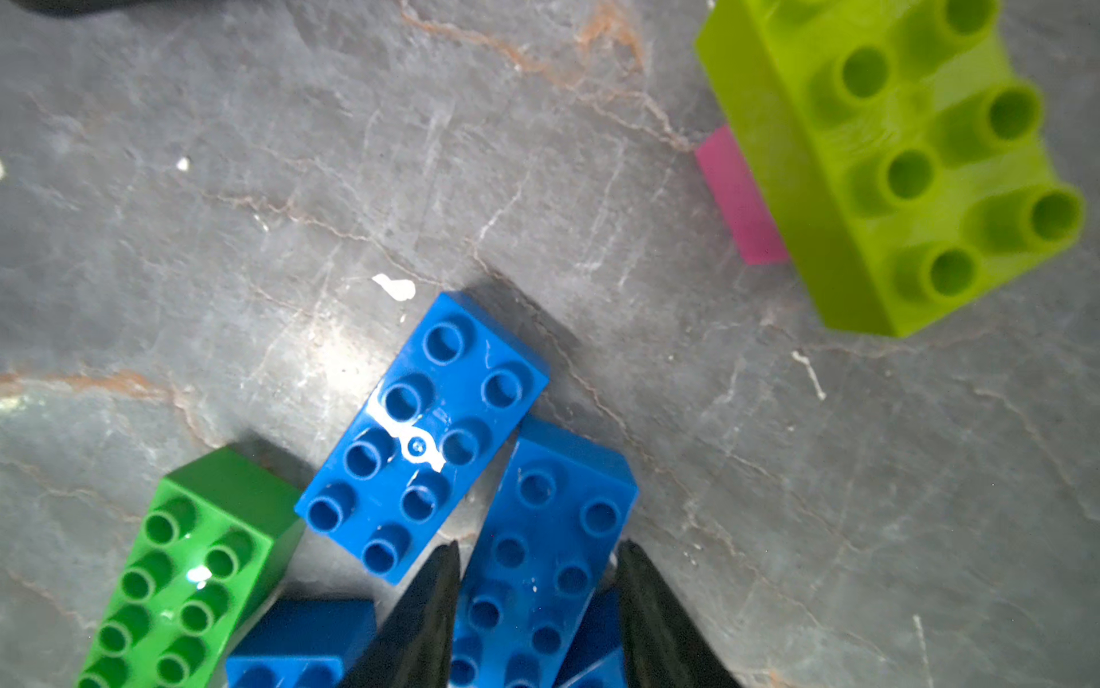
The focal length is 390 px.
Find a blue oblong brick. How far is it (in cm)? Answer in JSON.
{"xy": [554, 476], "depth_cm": 9.0}
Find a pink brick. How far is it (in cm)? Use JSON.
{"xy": [742, 197], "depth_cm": 9.2}
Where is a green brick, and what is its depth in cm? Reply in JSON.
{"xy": [178, 566], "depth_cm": 9.8}
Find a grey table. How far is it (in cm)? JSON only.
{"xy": [237, 178], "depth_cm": 10.4}
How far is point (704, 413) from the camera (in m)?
0.108
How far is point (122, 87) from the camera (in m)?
0.102
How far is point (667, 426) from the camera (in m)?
0.109
